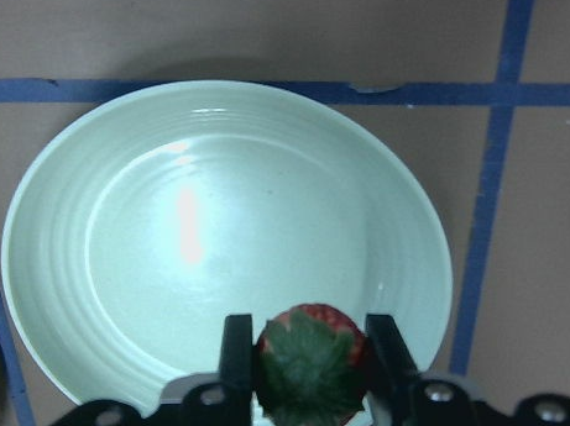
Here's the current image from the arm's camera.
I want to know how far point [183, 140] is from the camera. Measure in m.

0.236

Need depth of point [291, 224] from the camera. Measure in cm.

25.9

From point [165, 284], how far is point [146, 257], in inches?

0.7

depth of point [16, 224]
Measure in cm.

23.9

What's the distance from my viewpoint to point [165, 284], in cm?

27.3

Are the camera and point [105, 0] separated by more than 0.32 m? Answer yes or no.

No.

